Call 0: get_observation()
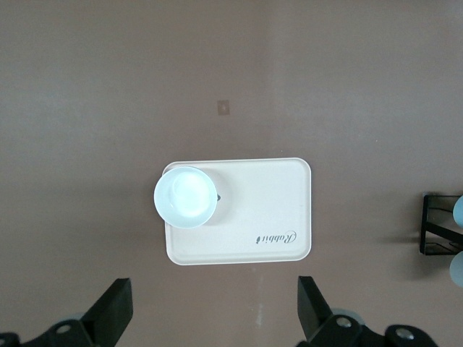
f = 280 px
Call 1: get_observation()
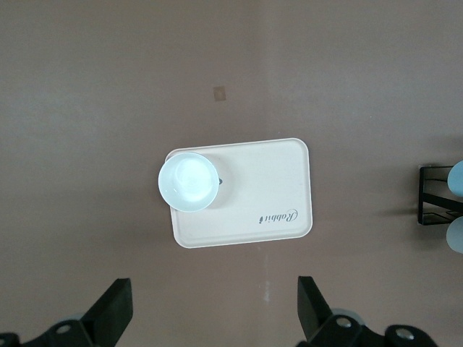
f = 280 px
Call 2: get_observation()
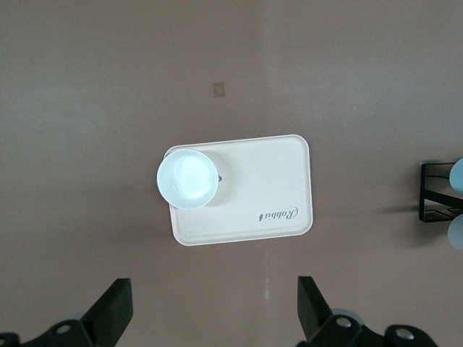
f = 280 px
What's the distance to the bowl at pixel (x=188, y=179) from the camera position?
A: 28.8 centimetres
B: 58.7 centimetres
B: 58.7 centimetres
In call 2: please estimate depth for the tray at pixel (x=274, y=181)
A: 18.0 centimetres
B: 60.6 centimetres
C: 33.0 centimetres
B: 60.6 centimetres
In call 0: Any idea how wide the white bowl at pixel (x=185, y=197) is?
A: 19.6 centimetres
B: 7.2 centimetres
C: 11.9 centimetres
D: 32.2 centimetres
C: 11.9 centimetres
